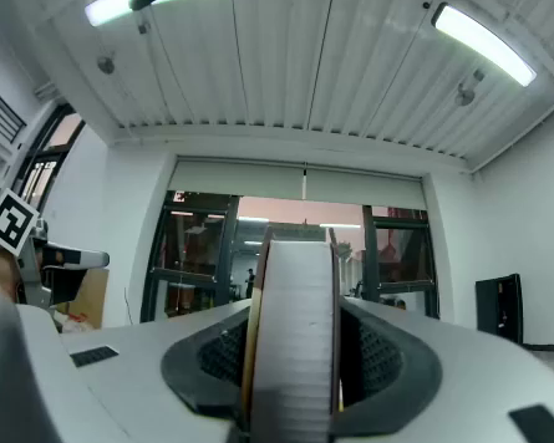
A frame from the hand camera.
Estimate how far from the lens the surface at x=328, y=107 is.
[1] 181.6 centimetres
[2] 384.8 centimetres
1
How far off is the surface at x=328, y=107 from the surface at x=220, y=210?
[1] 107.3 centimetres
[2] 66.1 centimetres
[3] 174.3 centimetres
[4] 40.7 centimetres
3
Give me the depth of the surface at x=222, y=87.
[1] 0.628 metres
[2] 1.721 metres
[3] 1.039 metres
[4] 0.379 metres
2
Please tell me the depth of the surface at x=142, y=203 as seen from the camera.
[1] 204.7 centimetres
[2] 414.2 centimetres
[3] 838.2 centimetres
1
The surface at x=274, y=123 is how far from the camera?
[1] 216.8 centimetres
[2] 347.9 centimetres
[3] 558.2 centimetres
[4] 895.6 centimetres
1
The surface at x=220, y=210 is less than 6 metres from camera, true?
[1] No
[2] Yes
2
